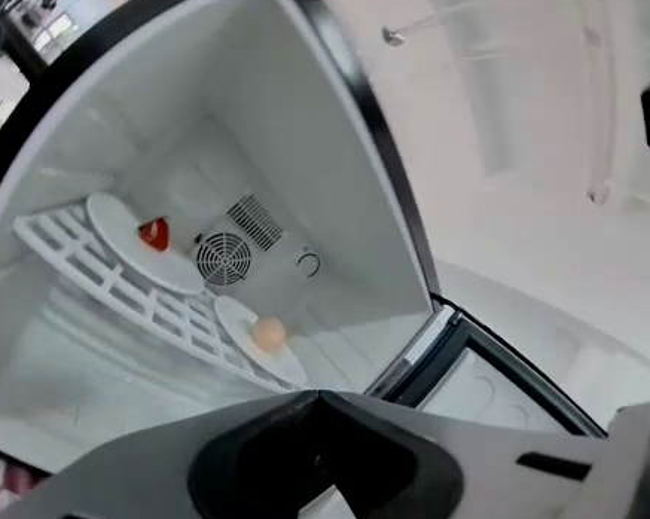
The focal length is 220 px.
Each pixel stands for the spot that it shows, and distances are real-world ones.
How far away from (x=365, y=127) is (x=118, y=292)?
20.4 centimetres

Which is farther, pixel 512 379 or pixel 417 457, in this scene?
pixel 512 379

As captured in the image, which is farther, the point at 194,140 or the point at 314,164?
the point at 194,140

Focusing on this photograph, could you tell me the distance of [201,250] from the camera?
0.288 m

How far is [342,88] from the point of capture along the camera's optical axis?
12.4 cm

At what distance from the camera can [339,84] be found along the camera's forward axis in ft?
0.400

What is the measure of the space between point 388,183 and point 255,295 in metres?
0.281

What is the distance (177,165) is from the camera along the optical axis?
9.76 inches

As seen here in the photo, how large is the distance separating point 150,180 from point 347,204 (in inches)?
9.51

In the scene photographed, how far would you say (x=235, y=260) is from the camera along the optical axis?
1.040 ft

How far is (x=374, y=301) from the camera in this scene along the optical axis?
335 millimetres

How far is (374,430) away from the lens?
0.211ft

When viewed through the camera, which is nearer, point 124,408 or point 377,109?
point 377,109

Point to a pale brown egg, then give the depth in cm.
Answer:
(269, 336), 25.3 cm

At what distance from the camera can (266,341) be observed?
0.826 feet

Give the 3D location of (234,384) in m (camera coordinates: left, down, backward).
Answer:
(0.177, 0.241, -0.377)

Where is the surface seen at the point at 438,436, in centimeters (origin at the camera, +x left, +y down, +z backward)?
(-3.8, 5.7, -5.6)

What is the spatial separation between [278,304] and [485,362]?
0.329 metres
